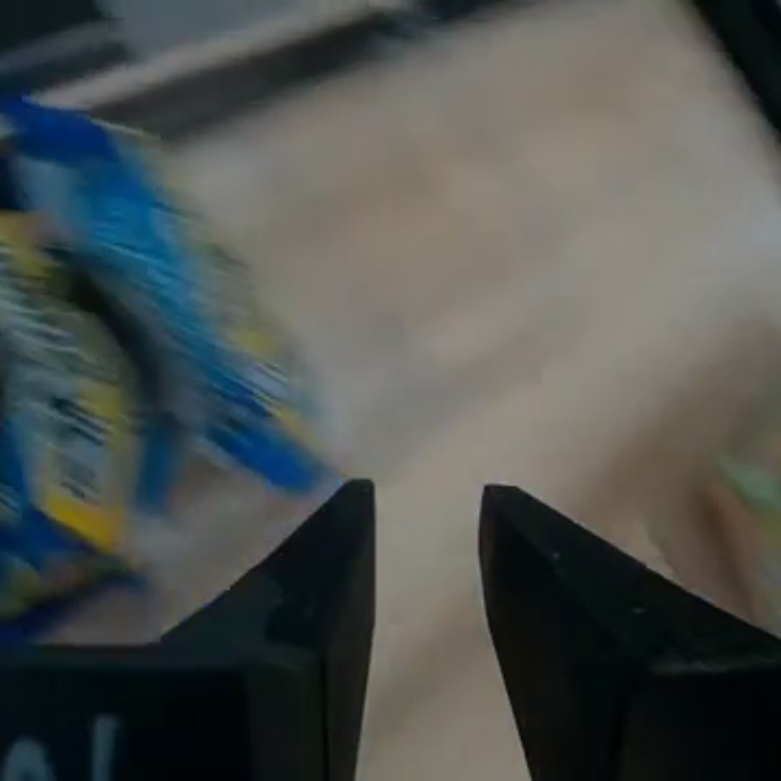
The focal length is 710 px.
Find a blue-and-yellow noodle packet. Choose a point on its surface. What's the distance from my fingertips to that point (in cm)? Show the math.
Where the fingertips would meet: at (439, 520), depth ≈ 11.0 cm
Blue-and-yellow noodle packet: at (96, 191), depth ≈ 17.8 cm
Forward = object depth − fingertip depth = 17.8 − 11.0 = 6.8 cm
Right of the fingertips ≈ -8.1 cm
Down from the fingertips ≈ -7.1 cm
Total distance = √(forward² + right² + down²) = √(6.8² + (-8.1)² + (-7.1)²) = 12.7 cm
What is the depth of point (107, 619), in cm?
24.1
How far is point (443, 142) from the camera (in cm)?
35.0
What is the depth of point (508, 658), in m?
0.091
